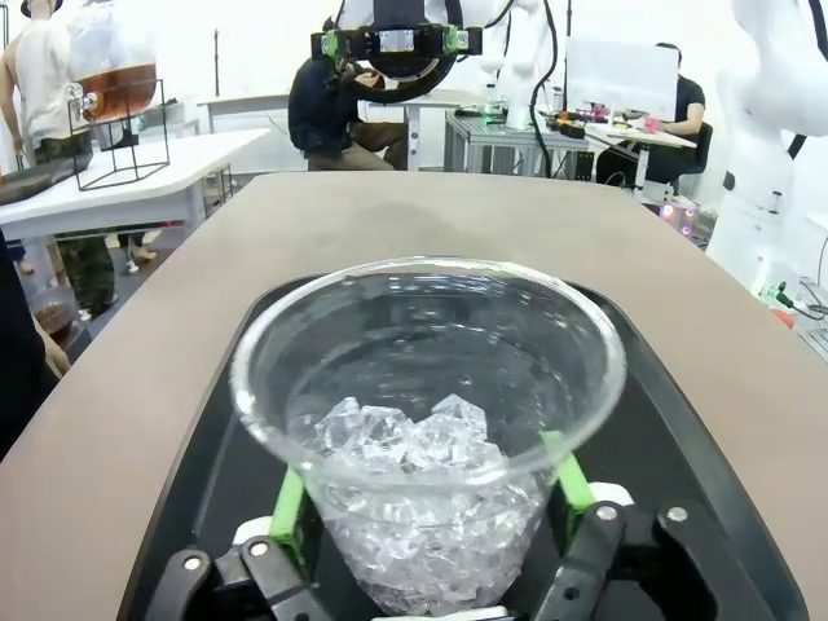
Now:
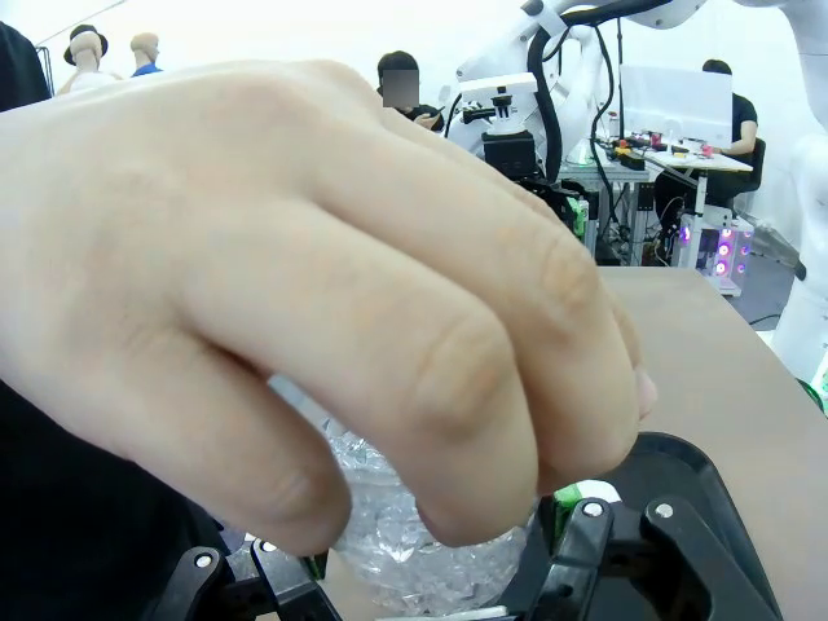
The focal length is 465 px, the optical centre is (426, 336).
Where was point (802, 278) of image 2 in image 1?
[731, 188]
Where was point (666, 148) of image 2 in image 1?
[608, 120]
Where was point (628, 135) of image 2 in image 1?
[571, 110]
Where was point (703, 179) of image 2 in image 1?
[644, 152]
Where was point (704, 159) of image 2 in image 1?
[647, 134]
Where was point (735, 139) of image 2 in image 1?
[680, 118]
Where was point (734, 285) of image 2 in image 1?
hidden
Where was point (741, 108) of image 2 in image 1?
[689, 91]
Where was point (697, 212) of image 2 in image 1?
[637, 185]
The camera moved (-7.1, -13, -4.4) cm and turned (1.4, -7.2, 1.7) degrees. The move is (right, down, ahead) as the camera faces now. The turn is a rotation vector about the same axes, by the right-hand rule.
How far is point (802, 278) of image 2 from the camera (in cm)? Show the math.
Same point in image 1: (731, 188)
Lens distortion: too large to triangulate
Estimated depth ≈ 55.4 cm
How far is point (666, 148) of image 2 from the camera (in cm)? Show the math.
Same point in image 1: (608, 120)
Lens distortion: too large to triangulate
Estimated depth ≈ 206.9 cm
